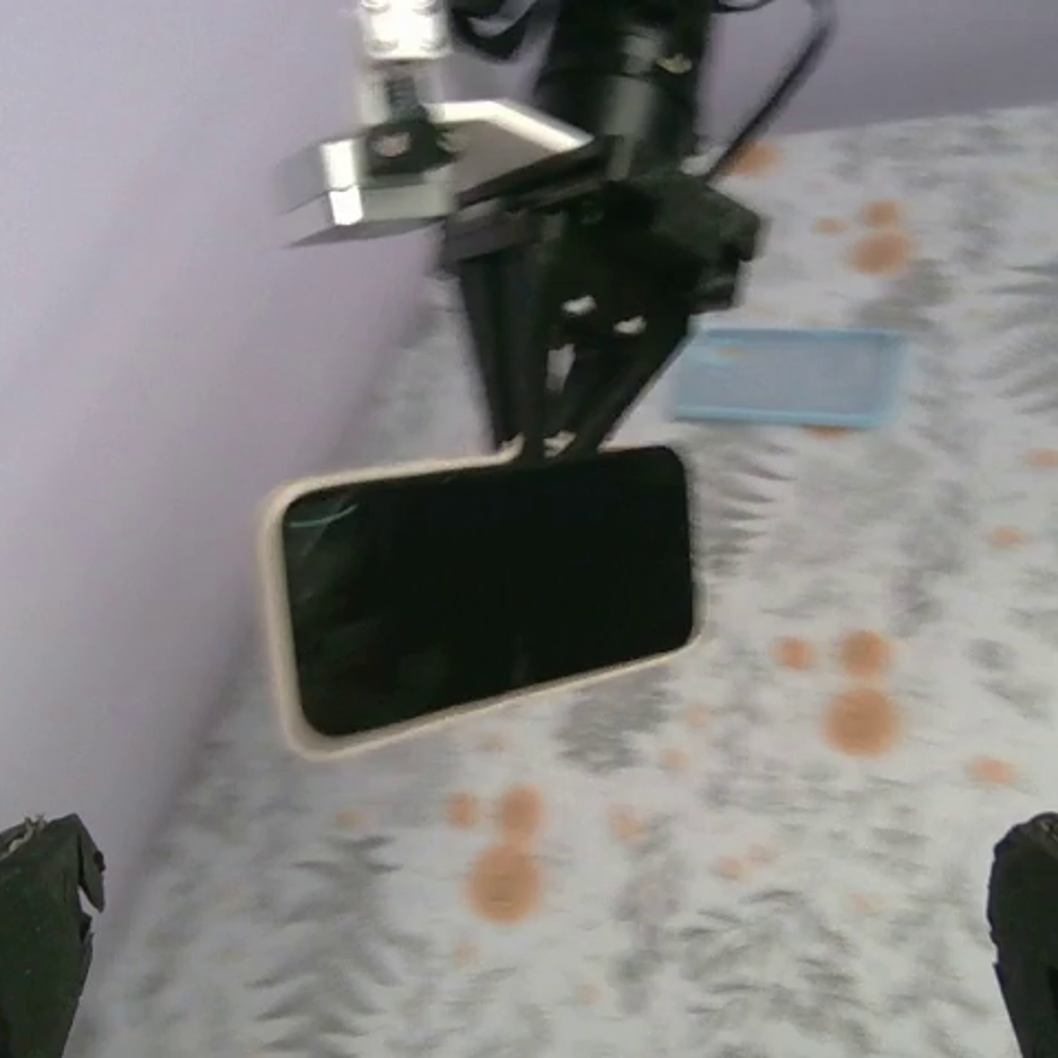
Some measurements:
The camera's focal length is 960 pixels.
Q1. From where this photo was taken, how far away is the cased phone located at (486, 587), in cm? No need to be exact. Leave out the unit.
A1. 28

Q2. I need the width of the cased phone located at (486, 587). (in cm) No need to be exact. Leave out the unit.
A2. 7

